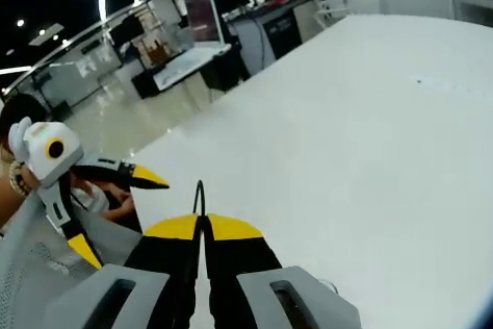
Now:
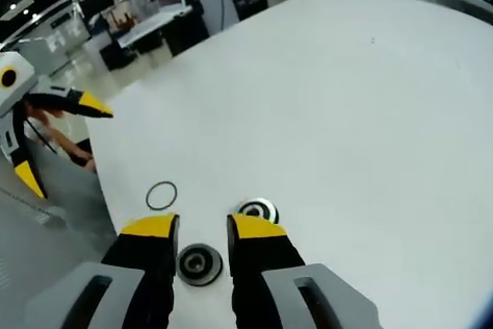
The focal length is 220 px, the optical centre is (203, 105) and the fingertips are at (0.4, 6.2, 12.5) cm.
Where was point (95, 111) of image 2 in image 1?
[149, 183]
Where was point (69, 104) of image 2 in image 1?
[120, 177]
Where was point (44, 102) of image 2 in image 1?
[90, 174]
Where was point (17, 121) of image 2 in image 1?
[64, 192]
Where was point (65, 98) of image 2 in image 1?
[115, 171]
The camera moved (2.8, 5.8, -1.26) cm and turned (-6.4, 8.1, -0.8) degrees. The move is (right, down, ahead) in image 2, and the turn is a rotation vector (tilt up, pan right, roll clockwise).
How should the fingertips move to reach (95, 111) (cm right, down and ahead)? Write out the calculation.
Same point in image 1: (149, 183)
Lens distortion: too large to triangulate
Depth ≈ 24.2 cm
Right of the camera ≈ -13.0 cm
Down from the camera ≈ 0.7 cm
Offset = (right, down, depth) − fingertips = (-13.0, 0.7, 24.2) − (0.4, 6.2, 12.5) = (-13.4, -5.5, 11.7) cm
Between the fingers? no
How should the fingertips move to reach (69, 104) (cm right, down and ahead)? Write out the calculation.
Same point in image 1: (120, 177)
Lens distortion: too large to triangulate
Depth ≈ 23.9 cm
Right of the camera ≈ -16.8 cm
Down from the camera ≈ -0.2 cm
Offset = (right, down, depth) − fingertips = (-16.8, -0.2, 23.9) − (0.4, 6.2, 12.5) = (-17.2, -6.4, 11.4) cm
Between the fingers? no
